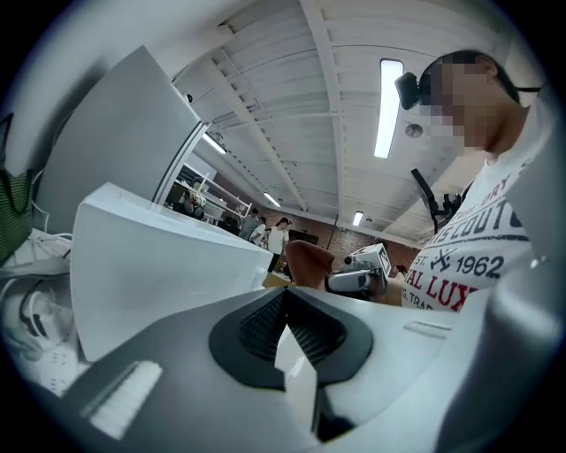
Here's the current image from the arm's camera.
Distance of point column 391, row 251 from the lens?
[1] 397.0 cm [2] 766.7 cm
1
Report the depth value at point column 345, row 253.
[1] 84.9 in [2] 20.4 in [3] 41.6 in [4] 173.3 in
4
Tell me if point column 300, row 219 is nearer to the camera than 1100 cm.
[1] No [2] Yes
2
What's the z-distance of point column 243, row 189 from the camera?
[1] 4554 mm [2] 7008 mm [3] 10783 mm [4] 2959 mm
1
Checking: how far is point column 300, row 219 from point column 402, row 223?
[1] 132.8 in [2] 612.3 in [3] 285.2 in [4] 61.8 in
1
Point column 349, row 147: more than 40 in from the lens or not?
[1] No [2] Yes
2
